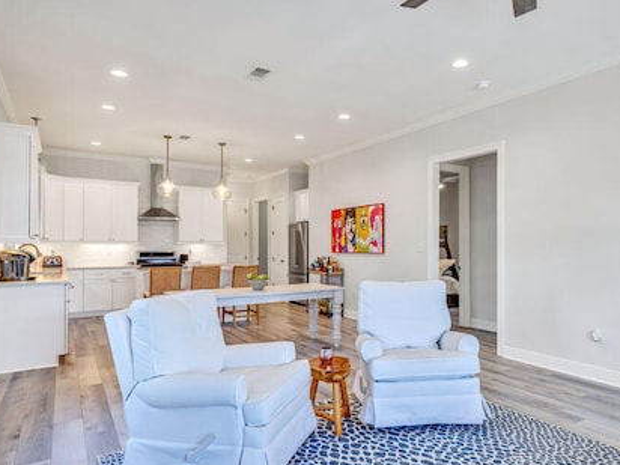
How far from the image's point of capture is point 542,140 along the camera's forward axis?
419 cm

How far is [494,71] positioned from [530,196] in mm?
1291

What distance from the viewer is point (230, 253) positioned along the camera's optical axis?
9.91 m

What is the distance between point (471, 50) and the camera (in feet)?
11.7

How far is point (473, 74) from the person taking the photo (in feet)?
13.4

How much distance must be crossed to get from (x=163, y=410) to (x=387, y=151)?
16.1 feet

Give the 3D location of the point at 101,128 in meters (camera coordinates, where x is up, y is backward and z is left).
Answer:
(1.42, -6.27, 2.84)

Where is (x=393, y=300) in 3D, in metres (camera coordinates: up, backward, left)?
(-0.54, -3.41, -0.67)

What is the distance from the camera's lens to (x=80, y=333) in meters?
6.14

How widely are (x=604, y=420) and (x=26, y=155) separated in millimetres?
5410

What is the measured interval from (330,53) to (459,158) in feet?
7.49

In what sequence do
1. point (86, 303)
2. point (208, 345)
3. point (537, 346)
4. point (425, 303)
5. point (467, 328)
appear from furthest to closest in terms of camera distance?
1. point (86, 303)
2. point (467, 328)
3. point (537, 346)
4. point (425, 303)
5. point (208, 345)

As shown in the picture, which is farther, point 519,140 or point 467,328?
point 467,328

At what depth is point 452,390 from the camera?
284 cm

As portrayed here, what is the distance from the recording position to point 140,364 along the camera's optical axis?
7.73 feet

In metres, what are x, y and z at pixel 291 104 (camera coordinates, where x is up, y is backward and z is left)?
(1.46, -5.06, 0.20)

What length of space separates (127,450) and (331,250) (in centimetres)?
539

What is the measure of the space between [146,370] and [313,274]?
5.36 meters

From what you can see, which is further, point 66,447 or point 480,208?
point 480,208

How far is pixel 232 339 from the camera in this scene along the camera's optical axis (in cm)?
555

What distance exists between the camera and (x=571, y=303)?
3914mm

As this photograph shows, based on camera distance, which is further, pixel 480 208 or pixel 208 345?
pixel 480 208

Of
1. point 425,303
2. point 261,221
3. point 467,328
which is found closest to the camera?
point 425,303
